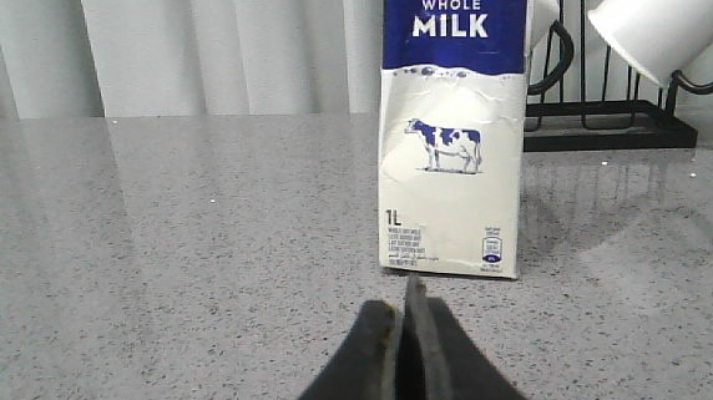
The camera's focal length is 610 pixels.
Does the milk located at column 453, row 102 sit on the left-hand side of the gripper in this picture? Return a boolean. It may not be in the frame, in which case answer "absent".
false
